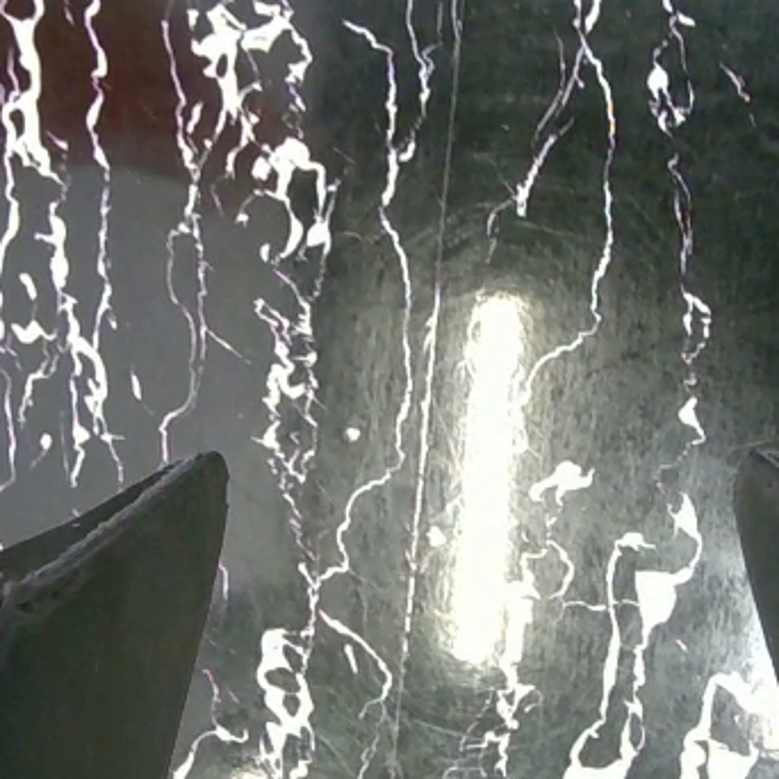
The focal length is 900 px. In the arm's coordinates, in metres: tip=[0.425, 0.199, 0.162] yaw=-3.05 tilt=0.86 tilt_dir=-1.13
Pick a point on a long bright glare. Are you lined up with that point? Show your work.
Long bright glare: at (486, 486)
Where the gripper would land if it went straight down: (657, 382)
Gap right in the picture ≈ -0.060 m
Gap up in the picture ≈ -0.039 m
Picture right, in the arm's axes = (cos(yaw), sin(yaw)) = (cos(-3.05), sin(-3.05)) = (-0.996, -0.091)
Picture up, in the arm's axes = (-sin(yaw), cos(yaw)) = (0.091, -0.996)
Move = gap right × picture right + gap up × picture up = -0.060 × (-0.996, -0.091) + (-0.039) × (0.091, -0.996) = (0.056, 0.044) m
Goal = tip + move = (0.425, 0.199) + (0.056, 0.044) = (0.481, 0.243) m
Distance to move = √(0.056² + 0.044²) = 0.071 m
Lined up (within 0.02 m)? 0.071 ≥ 0.02, so no
